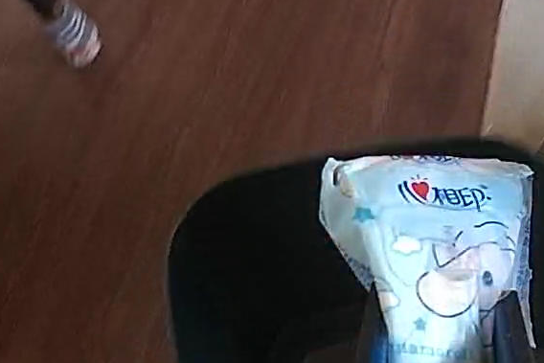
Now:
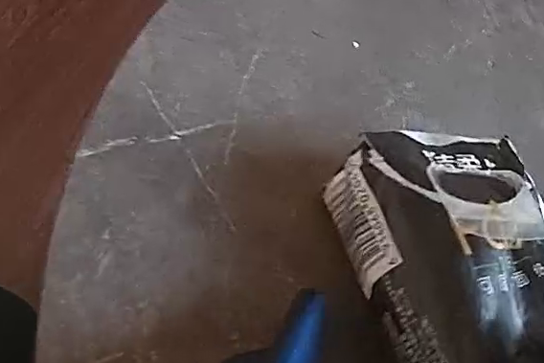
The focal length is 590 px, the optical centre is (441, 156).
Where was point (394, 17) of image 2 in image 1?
out of view
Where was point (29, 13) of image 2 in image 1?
out of view
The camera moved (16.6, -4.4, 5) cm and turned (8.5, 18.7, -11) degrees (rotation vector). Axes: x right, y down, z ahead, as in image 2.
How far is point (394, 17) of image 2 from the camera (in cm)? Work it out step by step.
In image 1: out of view, so can't triangulate
Depth by eye ≈ 20.0 cm
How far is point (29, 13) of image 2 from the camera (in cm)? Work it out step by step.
In image 1: out of view, so can't triangulate
Depth by eye ≈ 64.4 cm
